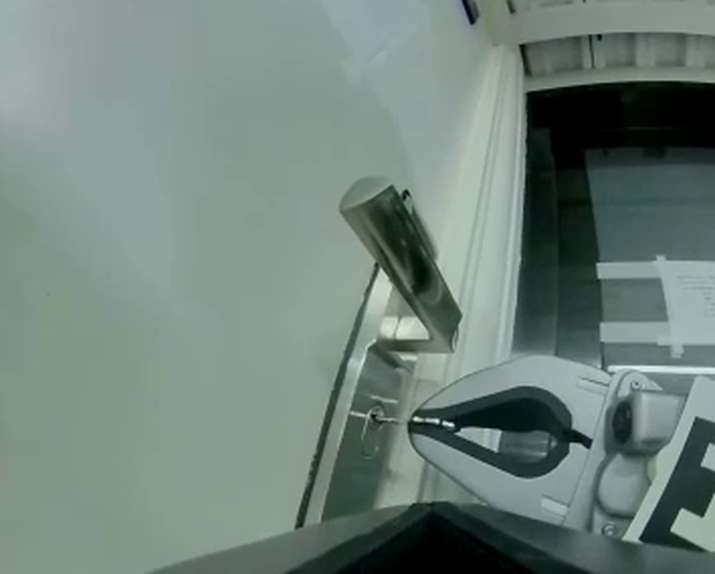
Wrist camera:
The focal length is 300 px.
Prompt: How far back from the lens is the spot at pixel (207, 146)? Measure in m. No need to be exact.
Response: About 0.14 meters.

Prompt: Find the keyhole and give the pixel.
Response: (368, 421)

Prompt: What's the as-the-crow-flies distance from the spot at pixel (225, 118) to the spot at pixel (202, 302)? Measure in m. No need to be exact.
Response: roughly 0.09 meters

